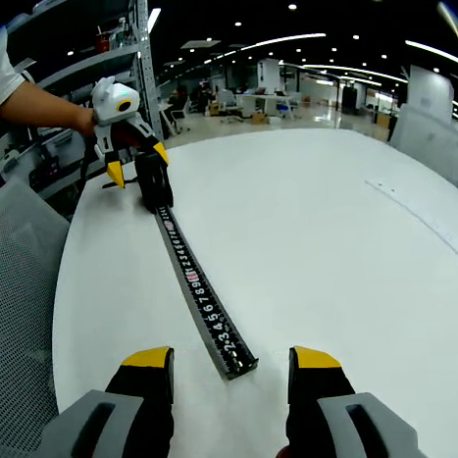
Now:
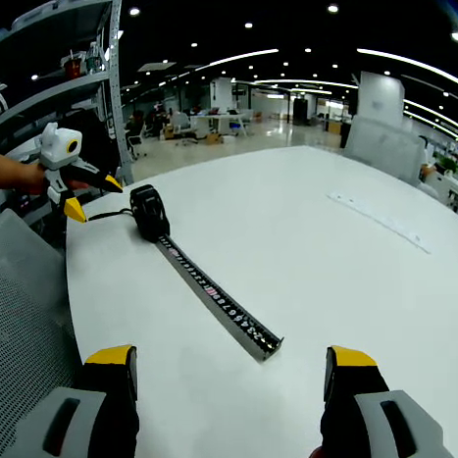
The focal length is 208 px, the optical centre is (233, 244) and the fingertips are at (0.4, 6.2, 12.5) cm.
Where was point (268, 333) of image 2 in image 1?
[243, 347]
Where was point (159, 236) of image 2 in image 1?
[159, 207]
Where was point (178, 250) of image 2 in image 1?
[175, 224]
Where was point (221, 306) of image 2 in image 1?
[196, 297]
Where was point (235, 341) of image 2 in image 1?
[204, 347]
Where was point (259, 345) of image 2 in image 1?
[225, 360]
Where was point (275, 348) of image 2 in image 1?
[246, 368]
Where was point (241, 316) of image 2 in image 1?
[217, 315]
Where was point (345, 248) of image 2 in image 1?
[376, 246]
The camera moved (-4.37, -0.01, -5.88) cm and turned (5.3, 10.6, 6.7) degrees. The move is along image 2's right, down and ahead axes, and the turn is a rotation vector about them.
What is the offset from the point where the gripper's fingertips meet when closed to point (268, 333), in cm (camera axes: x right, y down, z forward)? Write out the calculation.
Same point in image 1: (243, 347)
Lens distortion: significant, but it mostly cancels in the depth
Corrected for the turn = (243, 347) rotated by (-5.3, -10.6, -6.7) degrees = (218, 373)
Disparity in x = 218 - 268 = -50 px
Pixels from centre = 218 - 233 = -15 px
Depth = (focal length * move right - pixels from centre * move ahead) / disparity = (208 * (-4.37) - (-15) * (-5.88)) / (-50) = (-908.96 - 88.2) / (-50) = -997.16 / (-50) = 19.9 cm
Right of the camera: about 3.7 cm
Down from the camera: about 9.3 cm
From the fingertips = (right, down, depth) - fingertips = (3.7, 9.3, 19.9) - (0.4, 6.2, 12.5) = (3.3, 3.1, 7.4) cm
If I closed now, would that point be between the fingertips? no
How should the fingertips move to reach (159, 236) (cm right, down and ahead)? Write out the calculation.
Same point in image 1: (159, 207)
Lens distortion: small
Corrected for the turn = (159, 207) rotated by (-5.3, -10.6, -6.7) degrees = (110, 236)
Disparity in x = 110 - 159 = -49 px
Pixels from centre = 110 - 233 = -123 px
Depth = (focal length * move right - pixels from centre * move ahead) / disparity = (208 * (-4.37) - (-123) * (-5.88)) / (-49) = (-908.96 - 723.24) / (-49) = -1632.2 / (-49) = 33.3 cm
Right of the camera: about -12.3 cm
Down from the camera: about -1.2 cm
From the fingertips = (right, down, depth) - fingertips = (-12.3, -1.2, 33.3) - (0.4, 6.2, 12.5) = (-12.7, -7.4, 20.8) cm
If I closed now, would that point be between the fingertips? no
